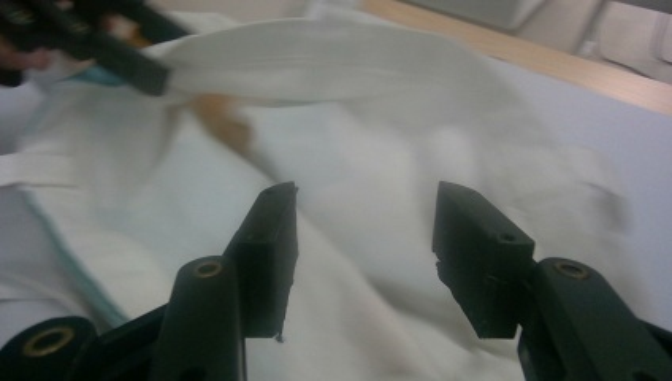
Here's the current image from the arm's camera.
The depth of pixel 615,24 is 163.9cm.
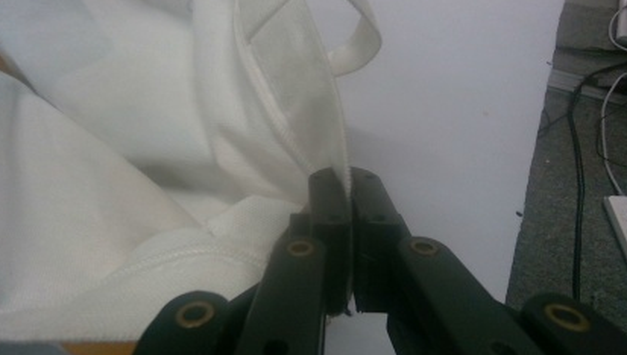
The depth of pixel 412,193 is 18.2cm.
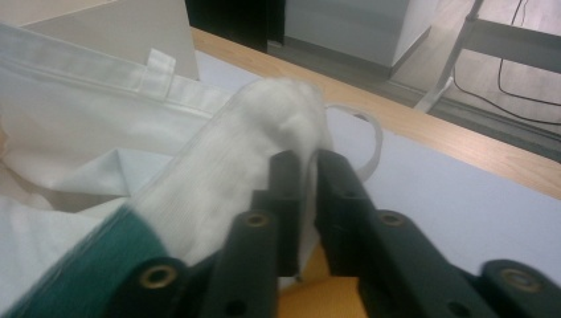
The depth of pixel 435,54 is 185.7cm.
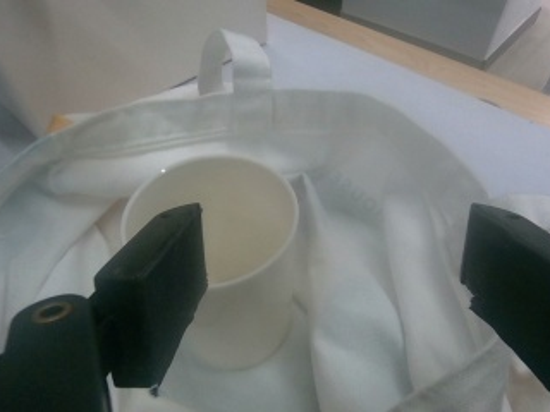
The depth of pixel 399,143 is 20.7cm.
